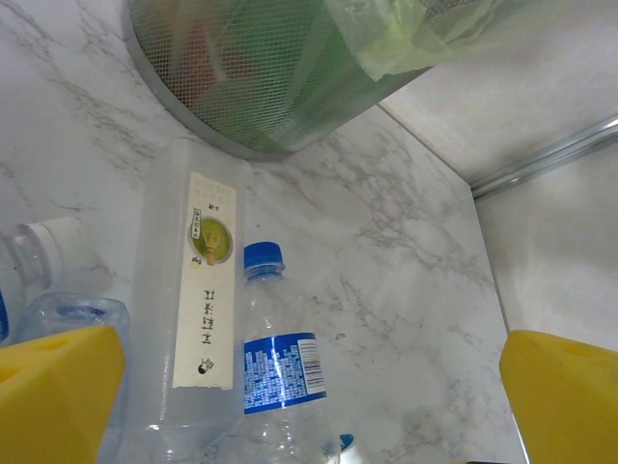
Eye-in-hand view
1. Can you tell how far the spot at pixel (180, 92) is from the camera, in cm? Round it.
29 cm or so.
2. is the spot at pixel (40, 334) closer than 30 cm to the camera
yes
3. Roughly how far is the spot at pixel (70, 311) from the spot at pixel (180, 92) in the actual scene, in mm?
~188 mm
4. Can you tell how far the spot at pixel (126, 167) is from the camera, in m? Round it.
Its depth is about 0.27 m.
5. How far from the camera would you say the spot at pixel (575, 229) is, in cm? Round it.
Depth: 66 cm.
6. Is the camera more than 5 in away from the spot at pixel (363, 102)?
yes
